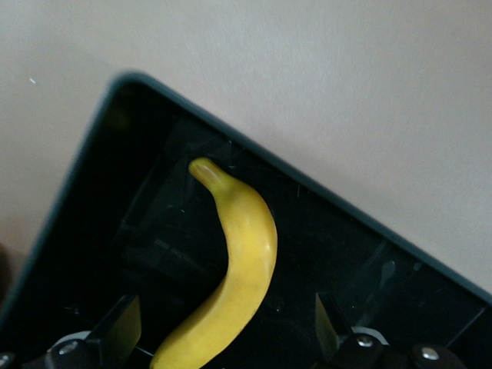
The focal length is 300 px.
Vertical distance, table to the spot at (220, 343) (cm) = 3.8
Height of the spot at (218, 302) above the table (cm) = 3.5
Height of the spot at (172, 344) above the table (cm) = 3.2
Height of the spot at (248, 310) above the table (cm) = 3.7
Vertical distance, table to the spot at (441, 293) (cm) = 0.0
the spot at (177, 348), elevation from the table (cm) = 3.5
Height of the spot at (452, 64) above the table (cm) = 0.0
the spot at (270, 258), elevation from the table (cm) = 3.4
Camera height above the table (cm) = 22.9
